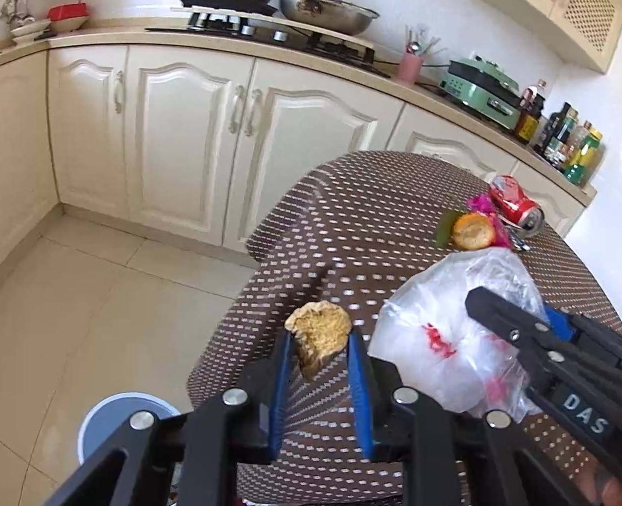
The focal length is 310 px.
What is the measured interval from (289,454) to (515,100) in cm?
109.2

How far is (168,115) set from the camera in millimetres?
788

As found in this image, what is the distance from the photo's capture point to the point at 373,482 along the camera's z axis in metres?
0.182

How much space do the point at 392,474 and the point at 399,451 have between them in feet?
0.510

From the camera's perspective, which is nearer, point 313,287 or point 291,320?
point 291,320

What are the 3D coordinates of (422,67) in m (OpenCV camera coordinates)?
(0.468, -0.791, 1.074)

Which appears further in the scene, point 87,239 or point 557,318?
point 87,239

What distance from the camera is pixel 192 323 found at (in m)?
0.931

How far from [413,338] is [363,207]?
7.17 inches

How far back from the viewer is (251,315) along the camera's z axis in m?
0.312

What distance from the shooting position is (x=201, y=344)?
88.8cm

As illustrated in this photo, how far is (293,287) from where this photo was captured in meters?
0.255

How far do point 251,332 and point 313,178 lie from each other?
8.22 inches

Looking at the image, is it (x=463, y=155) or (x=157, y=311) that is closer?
(x=463, y=155)

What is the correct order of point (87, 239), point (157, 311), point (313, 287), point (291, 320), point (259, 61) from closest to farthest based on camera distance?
point (291, 320), point (313, 287), point (259, 61), point (157, 311), point (87, 239)

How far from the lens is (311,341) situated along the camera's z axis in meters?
0.118

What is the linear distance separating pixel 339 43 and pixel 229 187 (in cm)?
63.3

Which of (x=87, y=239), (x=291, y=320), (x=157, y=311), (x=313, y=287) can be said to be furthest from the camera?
(x=87, y=239)

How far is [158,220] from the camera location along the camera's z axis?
1050 millimetres

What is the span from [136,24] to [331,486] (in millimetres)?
1697

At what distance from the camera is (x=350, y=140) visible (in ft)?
2.658

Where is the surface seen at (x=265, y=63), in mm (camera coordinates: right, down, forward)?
(-120, -493, 685)

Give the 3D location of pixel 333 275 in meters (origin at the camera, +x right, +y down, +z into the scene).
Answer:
(0.017, 0.017, 0.226)
